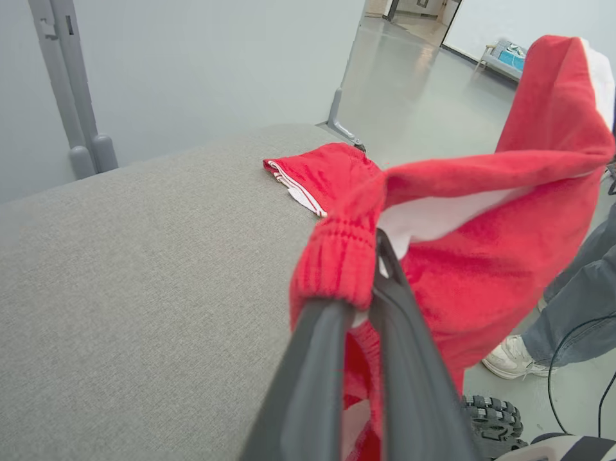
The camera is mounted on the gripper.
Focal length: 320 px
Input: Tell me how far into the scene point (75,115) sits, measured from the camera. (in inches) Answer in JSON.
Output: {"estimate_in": 26.1}
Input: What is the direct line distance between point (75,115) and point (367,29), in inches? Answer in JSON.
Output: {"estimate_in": 118.8}
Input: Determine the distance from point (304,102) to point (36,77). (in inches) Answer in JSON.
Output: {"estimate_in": 31.0}
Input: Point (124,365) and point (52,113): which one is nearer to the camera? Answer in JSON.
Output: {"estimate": "point (124,365)"}
